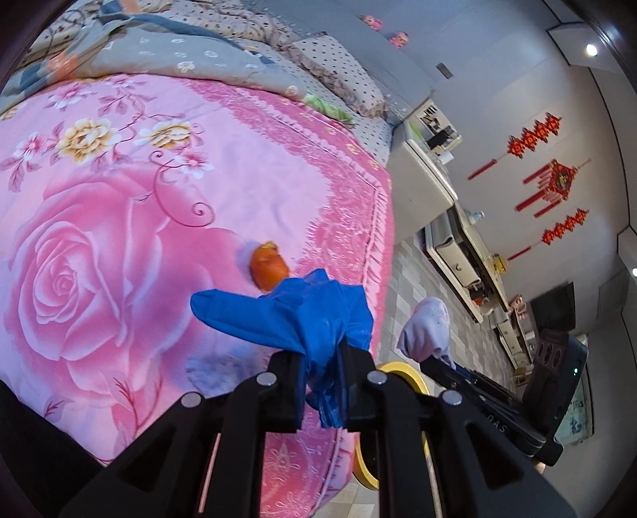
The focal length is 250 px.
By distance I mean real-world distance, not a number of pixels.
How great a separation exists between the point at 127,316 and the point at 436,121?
2262mm

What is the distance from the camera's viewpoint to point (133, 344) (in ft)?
0.521

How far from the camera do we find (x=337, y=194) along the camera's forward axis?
48.4cm

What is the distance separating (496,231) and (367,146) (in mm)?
2246

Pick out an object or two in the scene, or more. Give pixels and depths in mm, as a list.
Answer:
- orange scrap (269, 265): 265 mm
- crumpled blue glove (311, 319): 103 mm

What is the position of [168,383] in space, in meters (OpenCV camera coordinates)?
(-0.129, 0.096, 0.166)

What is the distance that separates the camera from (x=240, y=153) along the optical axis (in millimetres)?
380

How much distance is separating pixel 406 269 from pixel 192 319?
1.668 meters

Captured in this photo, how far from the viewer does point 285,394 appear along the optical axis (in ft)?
0.237

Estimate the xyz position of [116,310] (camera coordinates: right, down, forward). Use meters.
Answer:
(-0.178, 0.034, 0.159)

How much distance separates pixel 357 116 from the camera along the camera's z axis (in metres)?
1.202

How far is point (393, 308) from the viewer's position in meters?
1.375

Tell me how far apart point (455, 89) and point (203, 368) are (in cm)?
252.0

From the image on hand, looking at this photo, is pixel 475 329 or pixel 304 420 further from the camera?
pixel 475 329

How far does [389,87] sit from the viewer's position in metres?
1.424

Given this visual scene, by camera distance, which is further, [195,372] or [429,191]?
[429,191]

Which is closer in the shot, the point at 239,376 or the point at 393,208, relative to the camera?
the point at 239,376

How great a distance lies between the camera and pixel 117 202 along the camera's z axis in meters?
0.202
